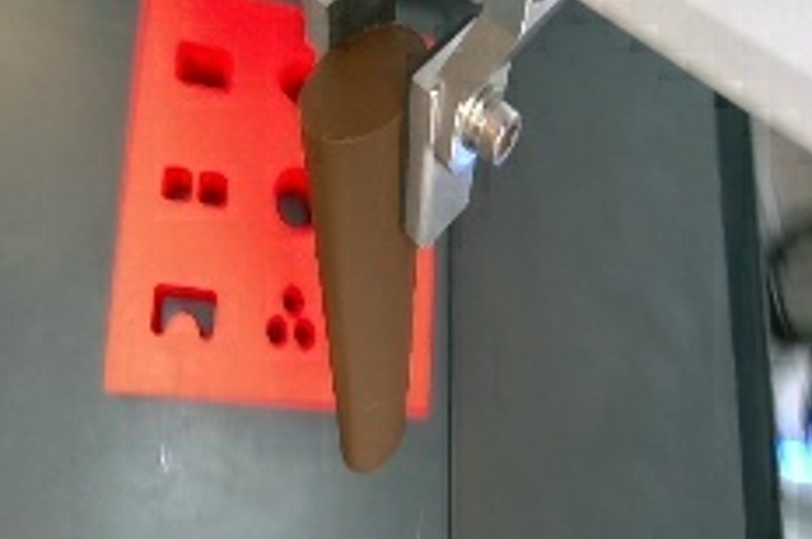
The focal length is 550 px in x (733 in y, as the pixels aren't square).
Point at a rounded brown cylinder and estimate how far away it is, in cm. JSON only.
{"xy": [355, 103], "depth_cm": 12.6}
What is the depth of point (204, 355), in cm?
37.5
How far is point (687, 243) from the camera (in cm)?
38.1
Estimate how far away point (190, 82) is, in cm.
43.3
